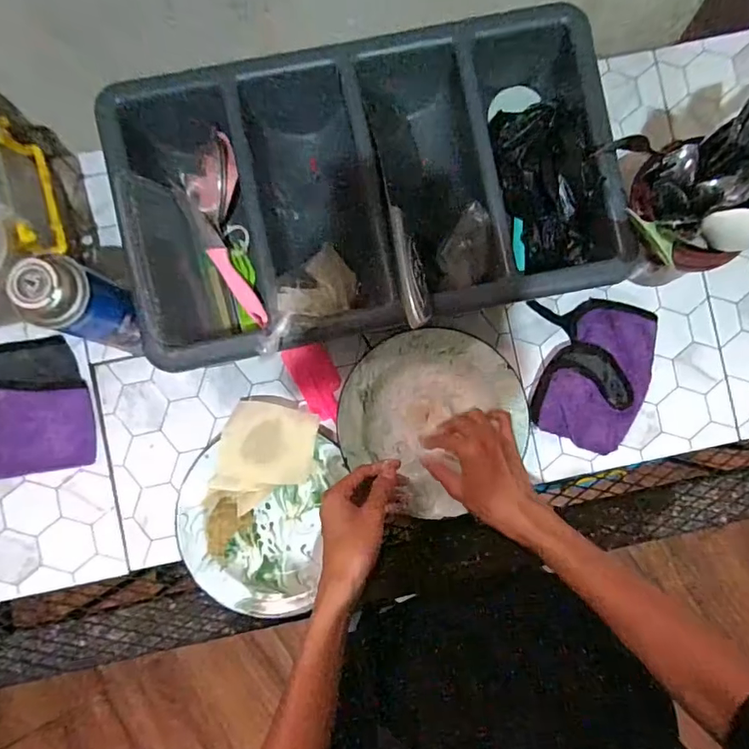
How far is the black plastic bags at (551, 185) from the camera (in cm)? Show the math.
Edge pixels: (534, 102), (569, 267)
Real size: about 18.4 cm
Size in the image = sqrt((569 - 534)^2 + (267 - 102)^2) = 169 px
Focal length: about 510 px
Distance from the camera = focal length * real size / size in the image = 510 * 18.4 / 169 = 55.5 cm
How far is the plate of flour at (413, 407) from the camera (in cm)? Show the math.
Edge pixels: (337, 423), (529, 423)
Real size: about 22.3 cm
Size in the image = 529 - 337 = 192 px
Distance from the camera = focal length * real size / size in the image = 510 * 22.3 / 192 = 59.2 cm
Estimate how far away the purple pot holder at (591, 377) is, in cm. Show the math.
Edge pixels: (593, 299), (594, 453)
Real size: about 18.3 cm
Size in the image = sqrt((594 - 593)^2 + (453 - 299)^2) = 154 px
Distance from the camera = focal length * real size / size in the image = 510 * 18.3 / 154 = 60.6 cm
